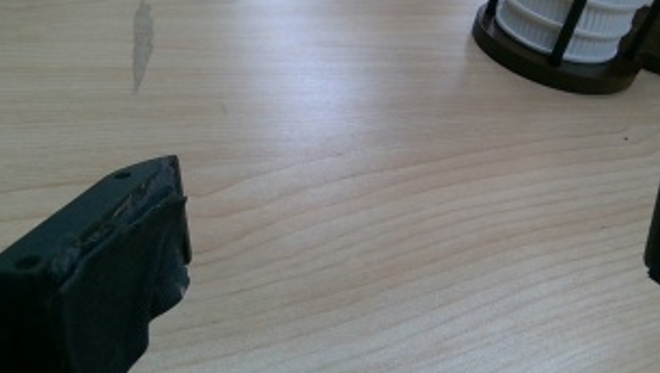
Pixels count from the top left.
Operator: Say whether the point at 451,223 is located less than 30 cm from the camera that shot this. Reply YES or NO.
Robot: YES.
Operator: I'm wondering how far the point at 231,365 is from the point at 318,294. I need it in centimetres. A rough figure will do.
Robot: ~3 cm.
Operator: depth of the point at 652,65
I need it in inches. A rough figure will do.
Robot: ~11 in.
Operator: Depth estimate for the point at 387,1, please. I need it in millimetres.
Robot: ~318 mm.
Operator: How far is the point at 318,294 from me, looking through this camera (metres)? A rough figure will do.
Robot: ~0.15 m.
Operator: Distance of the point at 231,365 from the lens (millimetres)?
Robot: ~127 mm.
